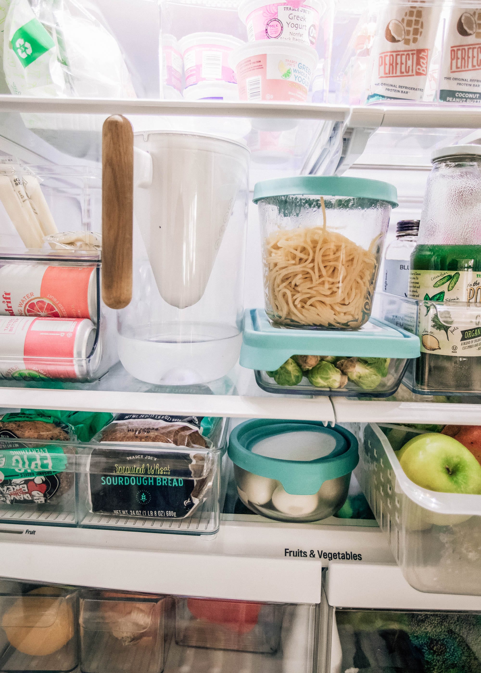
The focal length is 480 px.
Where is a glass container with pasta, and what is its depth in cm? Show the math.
Location: (322, 248)
Opposite edges: (311, 327), (331, 177)
Size in the image = sqrt((331 - 311)^2 + (327 - 177)^2) = 151 px
Actual size: about 16.9 cm
Depth = focal length * actual size / size in the image = 480 * 16.9 / 151 = 53.7 cm
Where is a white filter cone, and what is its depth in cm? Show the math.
Location: (186, 208)
Opposite edges: (174, 305), (196, 136)
Size in the image = sqrt((196 - 174)^2 + (305 - 136)^2) = 170 px
Actual size: about 18.6 cm
Depth = focal length * actual size / size in the image = 480 * 18.6 / 170 = 52.5 cm
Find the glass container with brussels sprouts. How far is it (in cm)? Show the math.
Location: (327, 358)
Opposite edges: (241, 354), (416, 357)
Size in the image = sqrt((416 - 241)^2 + (357 - 354)^2) = 175 px
Actual size: about 19.0 cm
Depth = focal length * actual size / size in the image = 480 * 19.0 / 175 = 52.1 cm
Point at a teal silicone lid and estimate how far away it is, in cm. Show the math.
Location: (320, 342)
Opposite edges: (243, 342), (418, 342)
Size in the image = 418 - 243 = 175 px
Actual size: about 18.3 cm
Depth = focal length * actual size / size in the image = 480 * 18.3 / 175 = 50.2 cm
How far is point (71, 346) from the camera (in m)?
0.526
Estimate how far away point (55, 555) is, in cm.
53.7
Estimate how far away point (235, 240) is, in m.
0.632
